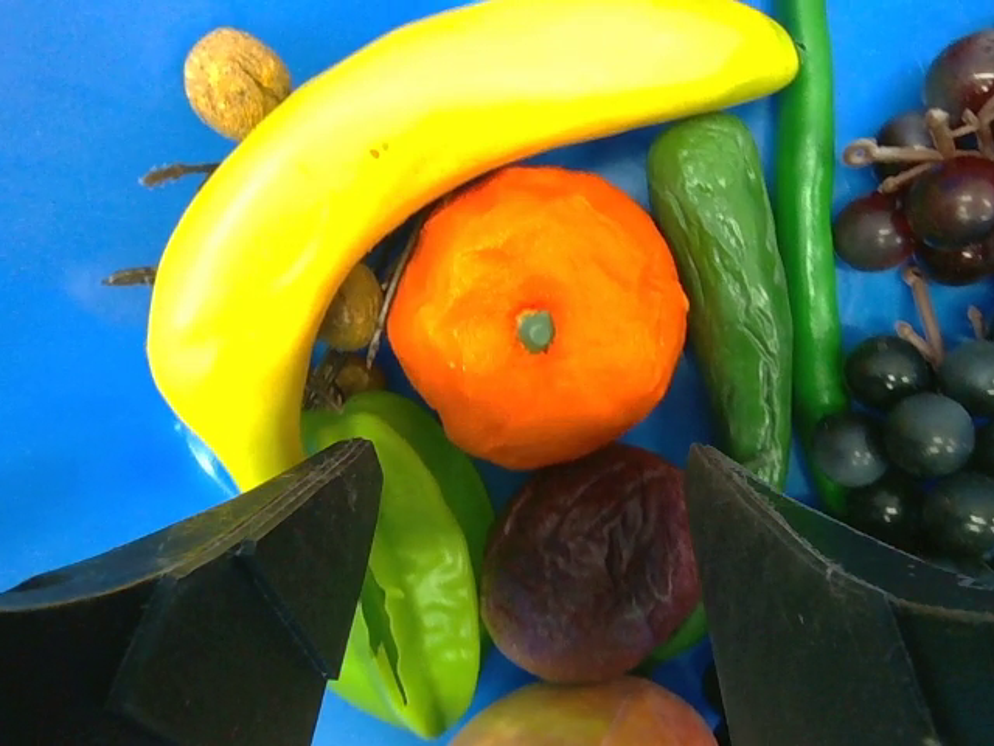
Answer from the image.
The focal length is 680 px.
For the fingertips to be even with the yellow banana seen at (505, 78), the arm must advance 1.7 in.
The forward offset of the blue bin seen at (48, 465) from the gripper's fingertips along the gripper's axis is 0.3 in.
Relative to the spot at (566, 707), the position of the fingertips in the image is higher.
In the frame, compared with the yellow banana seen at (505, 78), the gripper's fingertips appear lower.
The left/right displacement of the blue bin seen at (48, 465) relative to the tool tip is 4.9 in left.
